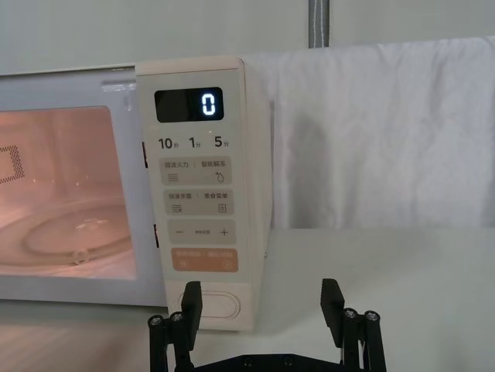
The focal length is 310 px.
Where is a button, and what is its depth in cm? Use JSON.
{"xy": [184, 232], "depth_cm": 25.6}
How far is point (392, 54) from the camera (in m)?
0.51
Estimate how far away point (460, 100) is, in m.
0.51
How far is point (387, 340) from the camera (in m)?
0.28
